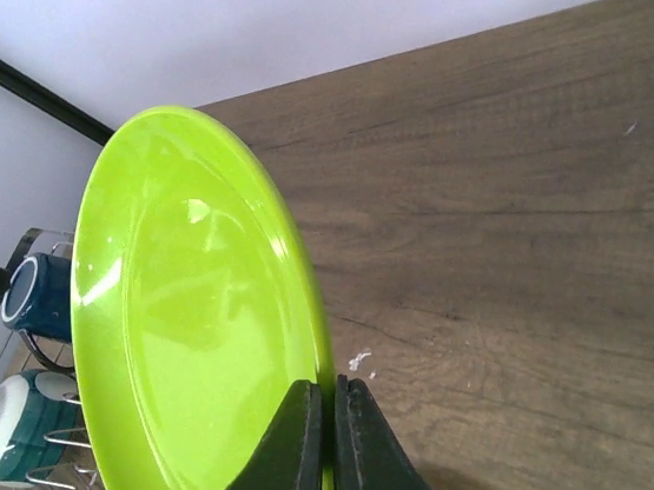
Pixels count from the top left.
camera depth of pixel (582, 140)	11 inches
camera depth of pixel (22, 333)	18 inches
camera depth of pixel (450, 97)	15 inches
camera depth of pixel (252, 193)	4 inches
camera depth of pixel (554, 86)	13 inches
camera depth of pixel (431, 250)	13 inches
